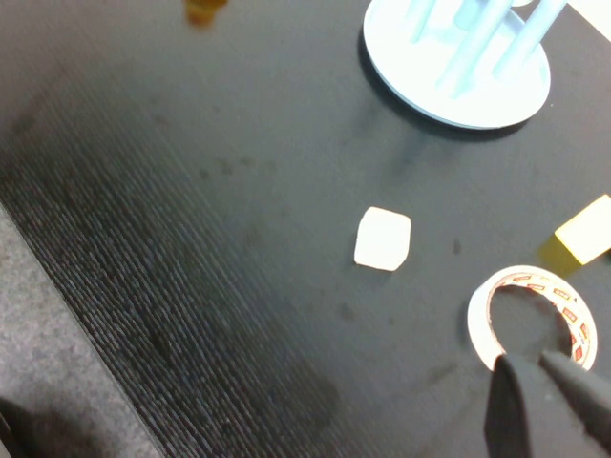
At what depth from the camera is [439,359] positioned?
40.8 cm

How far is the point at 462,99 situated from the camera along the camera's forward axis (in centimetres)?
52.8

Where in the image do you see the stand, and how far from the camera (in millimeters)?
(449,91), 526 millimeters

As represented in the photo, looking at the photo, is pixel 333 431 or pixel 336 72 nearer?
pixel 333 431

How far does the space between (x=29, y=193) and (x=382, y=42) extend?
0.334m

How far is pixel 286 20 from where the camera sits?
529 mm

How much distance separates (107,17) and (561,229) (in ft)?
1.363

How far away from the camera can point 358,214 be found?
45.1 centimetres

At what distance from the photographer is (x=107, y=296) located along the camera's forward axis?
1.238 ft

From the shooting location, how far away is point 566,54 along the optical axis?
59.2 centimetres

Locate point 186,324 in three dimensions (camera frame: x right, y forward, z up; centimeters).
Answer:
(-7.3, 37.9, -5.9)

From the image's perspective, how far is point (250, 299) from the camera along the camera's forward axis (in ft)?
1.306

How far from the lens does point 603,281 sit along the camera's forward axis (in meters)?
0.472

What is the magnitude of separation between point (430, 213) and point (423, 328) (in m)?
0.100

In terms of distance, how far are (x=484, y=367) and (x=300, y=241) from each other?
15.9 cm

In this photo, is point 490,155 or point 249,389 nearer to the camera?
point 249,389

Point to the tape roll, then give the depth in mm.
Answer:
(479, 320), 413 mm

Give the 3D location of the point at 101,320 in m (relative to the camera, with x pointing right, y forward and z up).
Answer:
(-0.125, 0.369, -0.054)
